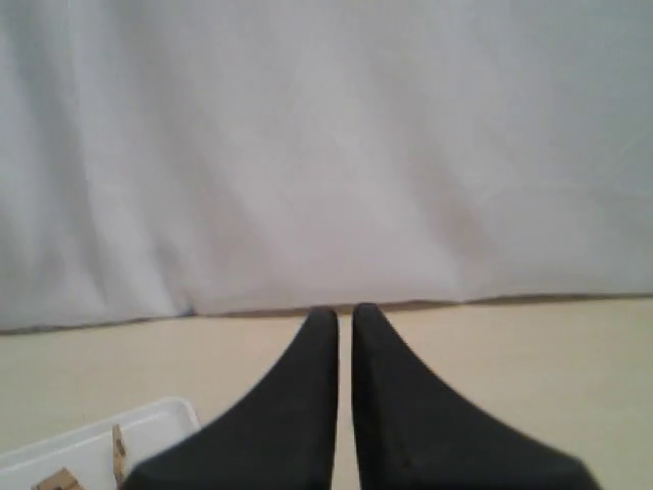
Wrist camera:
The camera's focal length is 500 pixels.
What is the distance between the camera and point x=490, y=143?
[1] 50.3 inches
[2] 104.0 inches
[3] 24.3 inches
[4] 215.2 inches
3
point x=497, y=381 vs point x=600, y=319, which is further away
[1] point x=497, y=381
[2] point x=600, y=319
2
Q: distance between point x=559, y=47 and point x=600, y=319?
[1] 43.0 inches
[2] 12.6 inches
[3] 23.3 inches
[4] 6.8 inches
2
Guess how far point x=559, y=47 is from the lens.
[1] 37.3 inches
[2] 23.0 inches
2
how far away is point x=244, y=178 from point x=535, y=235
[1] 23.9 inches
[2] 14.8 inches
2
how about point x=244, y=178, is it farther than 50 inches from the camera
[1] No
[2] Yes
1
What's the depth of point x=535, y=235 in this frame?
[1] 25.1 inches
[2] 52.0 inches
1
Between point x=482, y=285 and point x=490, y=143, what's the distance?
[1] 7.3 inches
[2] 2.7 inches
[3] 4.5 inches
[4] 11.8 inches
1
